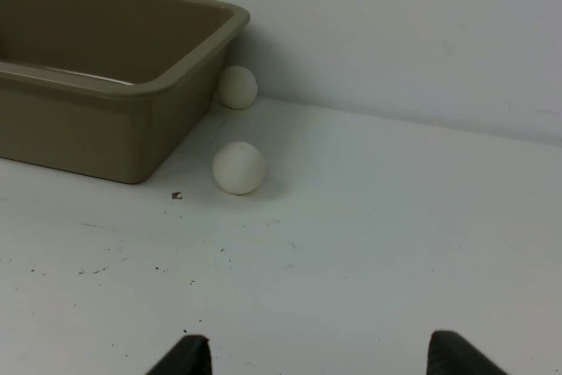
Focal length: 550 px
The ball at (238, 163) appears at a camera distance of 0.410 m.
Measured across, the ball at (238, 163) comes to 0.039 m.
